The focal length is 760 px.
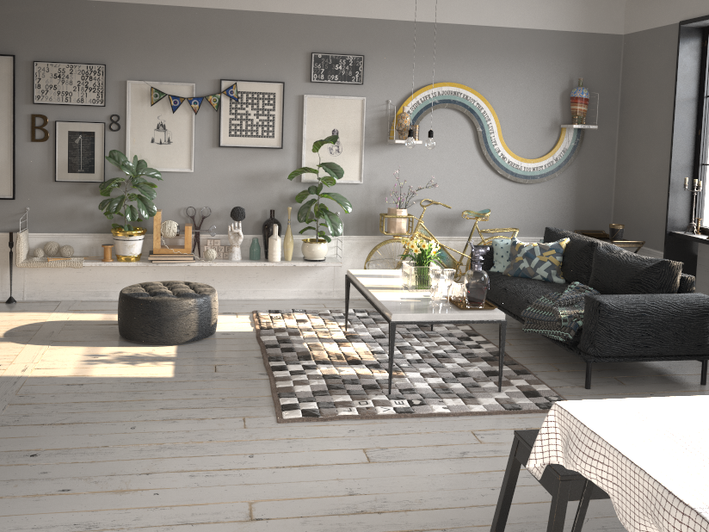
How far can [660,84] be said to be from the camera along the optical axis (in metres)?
6.79

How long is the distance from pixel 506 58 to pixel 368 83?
1.38 metres

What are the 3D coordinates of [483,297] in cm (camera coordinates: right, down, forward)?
(79, 19, 473)

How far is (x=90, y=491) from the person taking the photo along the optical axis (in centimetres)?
336

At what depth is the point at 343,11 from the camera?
22.3ft

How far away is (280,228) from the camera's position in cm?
688

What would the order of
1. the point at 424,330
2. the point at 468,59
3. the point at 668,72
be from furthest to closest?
1. the point at 468,59
2. the point at 668,72
3. the point at 424,330

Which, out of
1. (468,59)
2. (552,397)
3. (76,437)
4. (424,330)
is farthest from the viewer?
(468,59)

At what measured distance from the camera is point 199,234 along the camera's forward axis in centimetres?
688

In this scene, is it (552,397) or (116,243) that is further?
(116,243)

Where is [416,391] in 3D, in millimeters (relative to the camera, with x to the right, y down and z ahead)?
(373, 753, 4715)

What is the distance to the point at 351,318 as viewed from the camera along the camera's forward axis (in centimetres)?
645

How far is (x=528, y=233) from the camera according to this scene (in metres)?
7.53

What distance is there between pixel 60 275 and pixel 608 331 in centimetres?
461

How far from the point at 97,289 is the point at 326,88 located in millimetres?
2742

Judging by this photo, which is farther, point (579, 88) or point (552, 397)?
point (579, 88)

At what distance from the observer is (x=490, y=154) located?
7.27 meters

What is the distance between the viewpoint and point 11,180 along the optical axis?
6.50 meters

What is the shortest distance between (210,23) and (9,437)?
4068mm

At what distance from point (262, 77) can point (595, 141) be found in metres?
3.36

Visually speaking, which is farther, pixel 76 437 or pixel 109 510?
pixel 76 437

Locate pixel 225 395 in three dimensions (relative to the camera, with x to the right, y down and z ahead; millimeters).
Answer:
(-756, 755, 4568)

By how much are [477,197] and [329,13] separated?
2.24 metres
